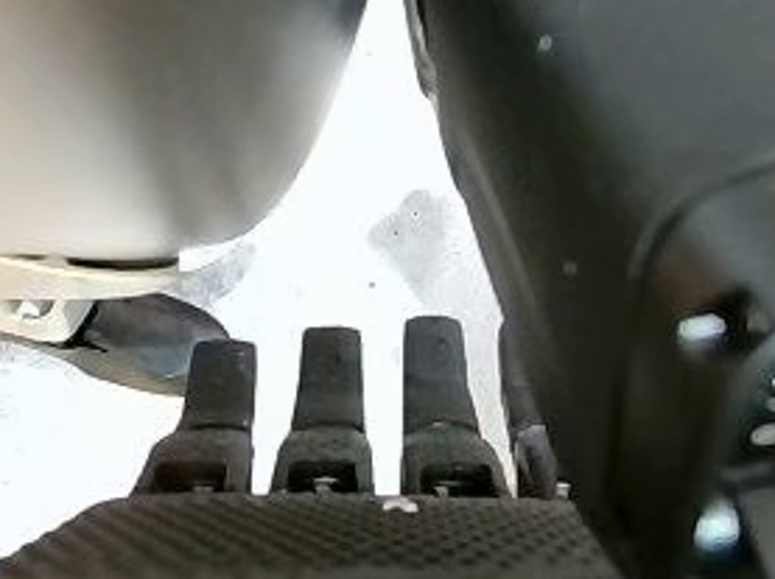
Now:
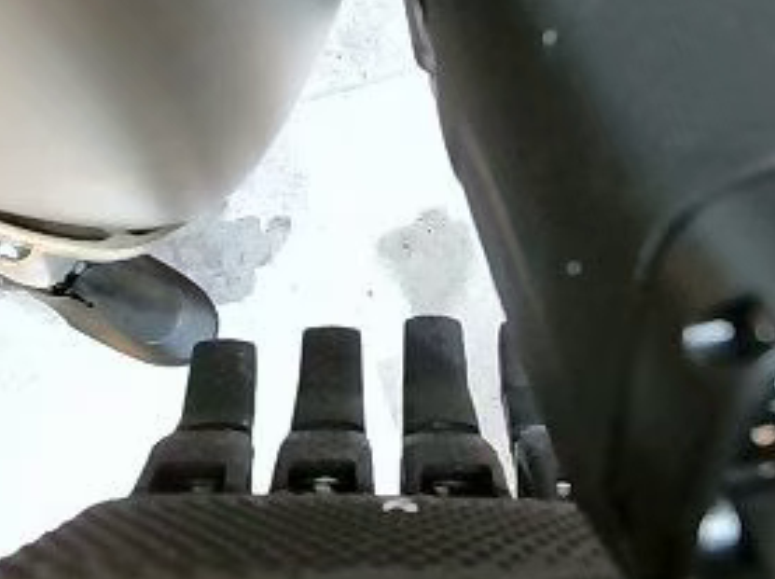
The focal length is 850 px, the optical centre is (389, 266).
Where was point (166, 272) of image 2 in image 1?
[171, 305]
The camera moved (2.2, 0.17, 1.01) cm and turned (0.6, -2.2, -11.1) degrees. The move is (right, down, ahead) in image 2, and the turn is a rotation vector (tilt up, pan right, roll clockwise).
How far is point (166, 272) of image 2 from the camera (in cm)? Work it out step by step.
In image 1: (171, 305)
Lens distortion: small
Without the rotation = (171, 305) rotated by (-0.6, 2.2, 11.1) degrees = (201, 274)
Parallax in x = 201 − 166 = 35 px
Pixels from centre = 201 − 389 = -188 px
Depth = (focal length × move right − pixels from centre × move ahead) / parallax = (850 × 2.2 − (-188) × 1.01) / 35 = (1870 − (-189.88)) / 35 = 2059.88 / 35 = 58.9 cm
